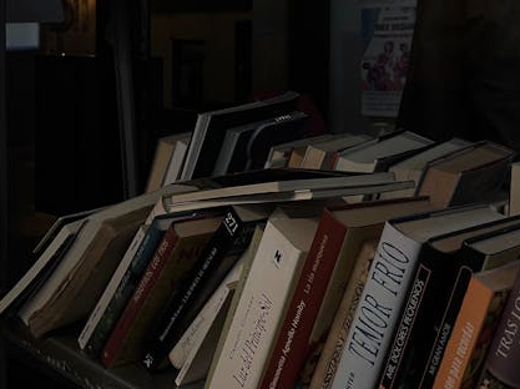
How wide is the black book spine at pixel (197, 284) where the fingers would close on it, in centimetres? Just the number. -> 3.0
Report the point-to-point distance between the black book spine at pixel (197, 284) and the book cover at pixel (313, 314). Measure in centimetres. Just the number. -> 16.3
How far does the black book spine at pixel (197, 284) extend at its longest, in centimetres? Just the number. -> 17.3
